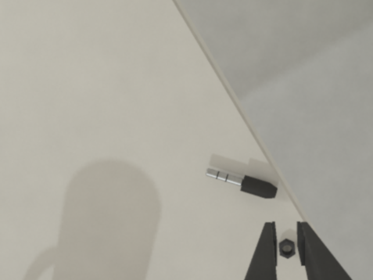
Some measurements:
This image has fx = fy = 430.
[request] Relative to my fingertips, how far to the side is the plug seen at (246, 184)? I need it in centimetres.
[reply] Left: 1.9 cm
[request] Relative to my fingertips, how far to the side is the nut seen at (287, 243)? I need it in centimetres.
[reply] Right: 1.3 cm
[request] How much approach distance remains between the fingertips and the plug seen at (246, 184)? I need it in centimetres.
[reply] ~16.4 cm
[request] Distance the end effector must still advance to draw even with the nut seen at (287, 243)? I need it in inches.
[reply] ~6.7 in
